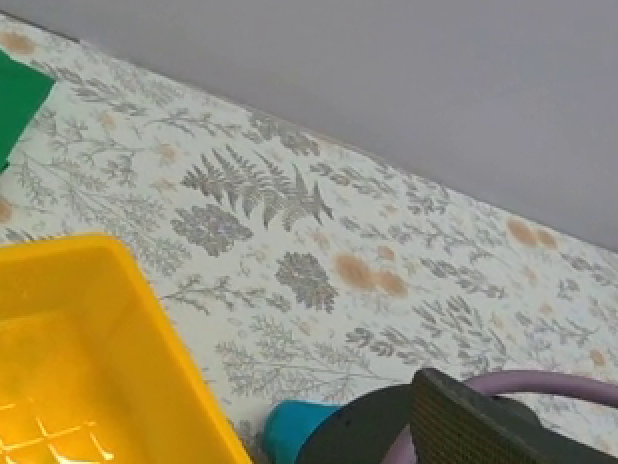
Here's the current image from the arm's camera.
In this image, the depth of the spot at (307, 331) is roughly 62 centimetres.
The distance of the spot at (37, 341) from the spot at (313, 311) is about 24 centimetres.
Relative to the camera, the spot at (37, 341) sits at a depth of 47 centimetres.
